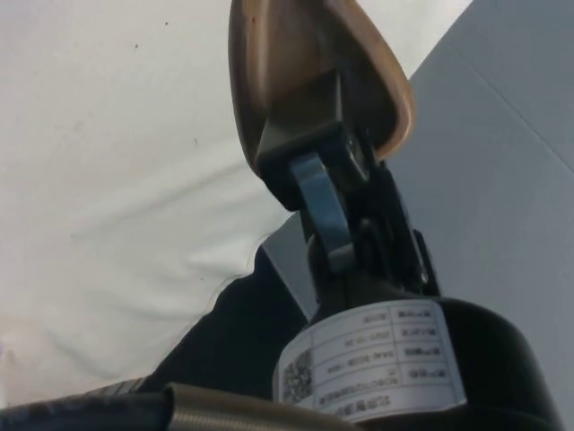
Depth of the surface at (39, 32) from the viewer?
A. 74.4 centimetres
B. 147.4 centimetres
C. 37.6 centimetres
D. 292.0 centimetres

C

Is the surface at (208, 215) in front of the surface at (488, 83), as seen from the camera?
A. No
B. Yes

B

How far from the camera would you say the surface at (166, 177) is?
A. 59.3 centimetres
B. 115.4 centimetres

A

Do you think the surface at (278, 264) or the surface at (36, 100) is closer to the camera?
A. the surface at (278, 264)
B. the surface at (36, 100)

B

How far does the surface at (278, 264) sit from the surface at (488, 83)?
A. 169.8 centimetres
B. 19.0 centimetres
C. 39.4 centimetres
D. 81.8 centimetres

D

For the log: distance between the surface at (269, 328) and the surface at (208, 215)?
A. 209.3 centimetres
B. 44.9 centimetres
C. 97.0 centimetres
D. 20.8 centimetres

C

Camera distance of the surface at (269, 328)?
A. 85.5 centimetres
B. 163.0 centimetres

B

